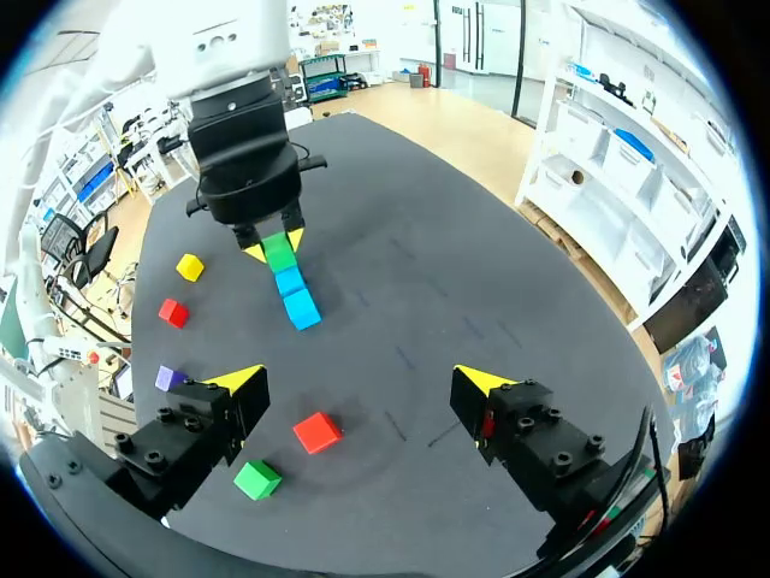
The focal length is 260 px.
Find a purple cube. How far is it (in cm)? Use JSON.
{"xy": [170, 378], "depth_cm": 21.8}
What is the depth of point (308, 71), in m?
3.060
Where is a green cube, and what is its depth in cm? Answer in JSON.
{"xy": [279, 253], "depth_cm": 26.9}
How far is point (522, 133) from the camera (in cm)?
219.2
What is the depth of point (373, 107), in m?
2.697
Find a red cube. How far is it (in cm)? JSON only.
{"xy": [317, 432], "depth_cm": 19.0}
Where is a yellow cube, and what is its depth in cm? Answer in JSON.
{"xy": [190, 265], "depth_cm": 32.5}
